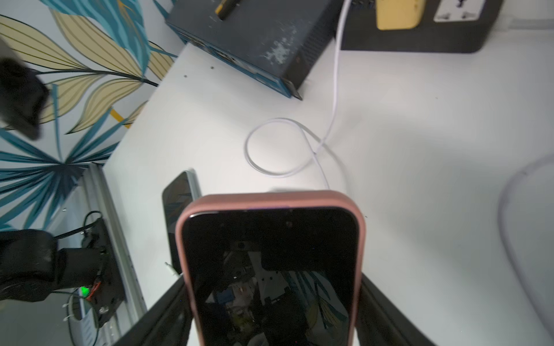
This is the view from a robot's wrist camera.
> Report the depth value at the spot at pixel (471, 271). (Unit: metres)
0.160 m or so.
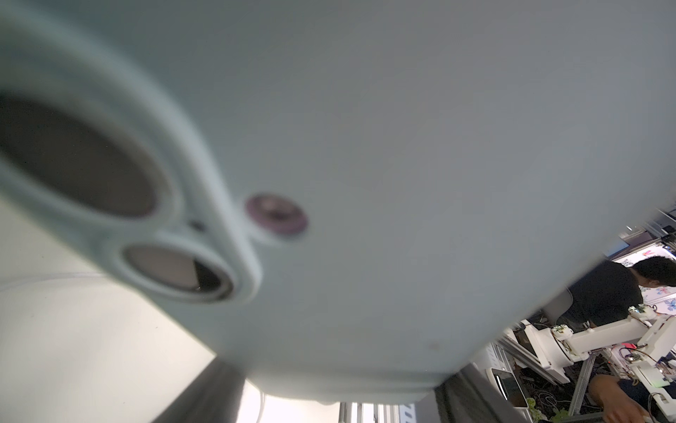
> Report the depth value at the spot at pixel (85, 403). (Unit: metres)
0.176 m or so.
